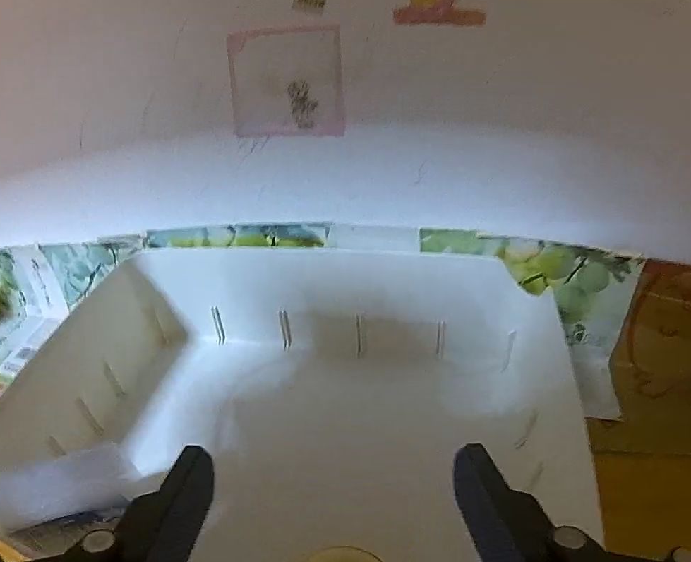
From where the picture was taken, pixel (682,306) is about 9.9 inches away.
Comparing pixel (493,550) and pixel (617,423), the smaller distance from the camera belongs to pixel (493,550).
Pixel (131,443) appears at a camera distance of 10.5 inches.
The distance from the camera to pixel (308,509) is 8.7 inches.
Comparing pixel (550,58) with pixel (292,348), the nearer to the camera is pixel (550,58).
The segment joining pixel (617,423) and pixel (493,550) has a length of 9.4 inches.
